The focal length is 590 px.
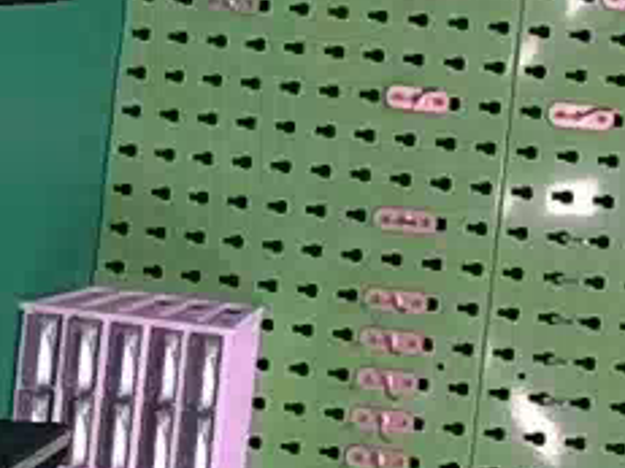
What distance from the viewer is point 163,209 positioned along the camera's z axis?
0.746 m

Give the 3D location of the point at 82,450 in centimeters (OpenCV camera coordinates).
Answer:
(-22.9, 21.6, 60.6)

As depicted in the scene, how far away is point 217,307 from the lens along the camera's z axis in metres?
0.704

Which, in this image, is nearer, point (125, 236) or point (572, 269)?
point (572, 269)

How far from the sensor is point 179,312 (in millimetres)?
659

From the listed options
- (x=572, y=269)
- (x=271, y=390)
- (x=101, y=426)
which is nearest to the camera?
(x=101, y=426)

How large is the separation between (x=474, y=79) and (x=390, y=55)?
0.107 metres

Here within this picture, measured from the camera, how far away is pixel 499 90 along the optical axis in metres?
0.694

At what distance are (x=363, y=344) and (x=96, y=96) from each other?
1.442 feet

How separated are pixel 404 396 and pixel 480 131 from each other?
339 millimetres

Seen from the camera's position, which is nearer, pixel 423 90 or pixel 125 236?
pixel 423 90

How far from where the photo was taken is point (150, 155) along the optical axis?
2.448 ft

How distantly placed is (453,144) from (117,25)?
17.51 inches

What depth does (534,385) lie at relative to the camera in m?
0.704

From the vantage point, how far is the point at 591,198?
687 millimetres

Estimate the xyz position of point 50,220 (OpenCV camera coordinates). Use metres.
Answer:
(-0.280, -0.015, 0.643)

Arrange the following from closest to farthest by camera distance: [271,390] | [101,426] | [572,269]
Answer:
[101,426]
[572,269]
[271,390]

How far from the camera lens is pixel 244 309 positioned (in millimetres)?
708

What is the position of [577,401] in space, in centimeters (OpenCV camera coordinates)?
(32.9, 20.8, 71.1)

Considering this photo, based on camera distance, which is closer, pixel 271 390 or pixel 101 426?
pixel 101 426

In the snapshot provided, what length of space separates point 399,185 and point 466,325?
0.627 ft

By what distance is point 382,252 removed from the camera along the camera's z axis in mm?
718

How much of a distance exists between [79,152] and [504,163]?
1.643ft
